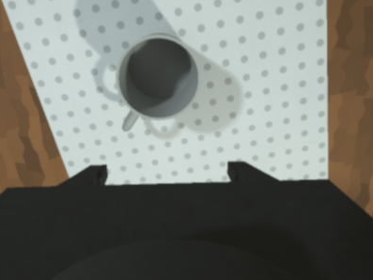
Estimate depth: the mug near [157, 78]. Answer in inches. Round it. Number only. Answer: 14
From the camera, how far is the spot at pixel [252, 159] in inches? Round it. Number only. Answer: 16
Report the depth value at the spot at pixel [267, 34]. Answer in inches. Round it. Number only. Answer: 14
So how far away from us is the spot at pixel [367, 157] in this picture in inches? Round it. Number only. Answer: 17
What depth does the camera see the spot at pixel [186, 73] at in inches? Round it. Number only. Answer: 14
Camera distance of the spot at pixel [147, 161] in inches? Round it. Number only. Answer: 16
